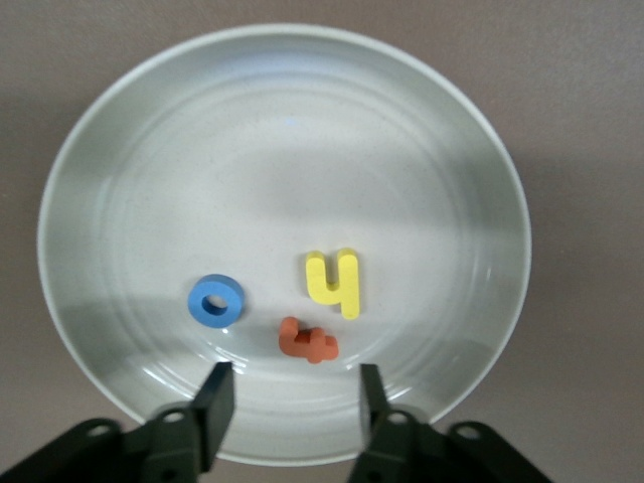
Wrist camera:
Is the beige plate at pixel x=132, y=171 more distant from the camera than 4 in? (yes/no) yes
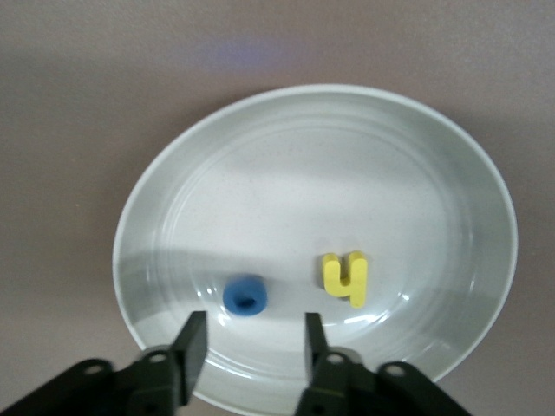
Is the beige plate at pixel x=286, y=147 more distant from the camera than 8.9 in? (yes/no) no
